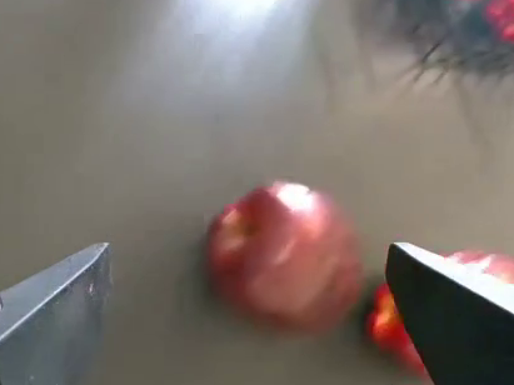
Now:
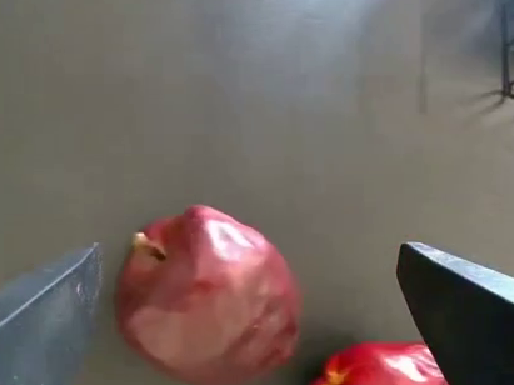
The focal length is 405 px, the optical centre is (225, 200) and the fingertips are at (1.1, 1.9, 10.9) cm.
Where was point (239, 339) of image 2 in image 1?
[321, 287]
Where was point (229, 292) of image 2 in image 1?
[308, 250]
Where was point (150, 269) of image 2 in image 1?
[244, 238]
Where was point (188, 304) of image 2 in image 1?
[277, 263]
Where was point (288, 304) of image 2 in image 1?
[348, 252]
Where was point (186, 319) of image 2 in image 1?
[279, 276]
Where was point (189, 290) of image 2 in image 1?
[276, 252]
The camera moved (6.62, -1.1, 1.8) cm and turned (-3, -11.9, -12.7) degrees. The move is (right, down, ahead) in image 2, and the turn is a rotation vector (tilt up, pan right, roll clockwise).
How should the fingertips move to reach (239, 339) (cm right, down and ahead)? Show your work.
Match in image 1: (321, 287)
Lens distortion: small
Corrected for the turn = (321, 287) rotated by (3, 11.9, 12.7) degrees = (392, 300)
Disparity in x = 392 - 239 = 153 px
Pixels from centre = 392 - 225 = 167 px
Depth = (focal length * move right - pixels from centre * move ahead) / disparity = (405 * 6.62 - 167 * 1.8) / 153 = (2681.1 - 300.6) / 153 = 2380.5 / 153 = 15.6 cm
Right of the camera = (x - centre x) * depth / focal length = (239 - 225) * 15.6 / 405 = 0.5 cm
Down from the camera = (y - centre y) * depth / focal length = (339 - 200) * 15.6 / 405 = 5.4 cm
Offset = (right, down, depth) - fingertips = (0.5, 5.4, 15.6) - (1.1, 1.9, 10.9) = (-0.6, 3.5, 4.7) cm
Between the fingers? no
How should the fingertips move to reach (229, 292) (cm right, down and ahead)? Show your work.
Match in image 1: (308, 250)
Lens distortion: small
Corrected for the turn = (308, 250) rotated by (3, 11.9, 12.7) degrees = (388, 259)
Disparity in x = 388 - 229 = 159 px
Pixels from centre = 388 - 225 = 163 px
Depth = (focal length * move right - pixels from centre * move ahead) / disparity = (405 * 6.62 - 163 * 1.8) / 159 = (2681.1 - 293.4) / 159 = 2387.7 / 159 = 15.0 cm
Right of the camera = (x - centre x) * depth / focal length = (229 - 225) * 15.0 / 405 = 0.1 cm
Down from the camera = (y - centre y) * depth / focal length = (292 - 200) * 15.0 / 405 = 3.4 cm
Offset = (right, down, depth) - fingertips = (0.1, 3.4, 15.0) - (1.1, 1.9, 10.9) = (-1.0, 1.5, 4.1) cm
Between the fingers? no
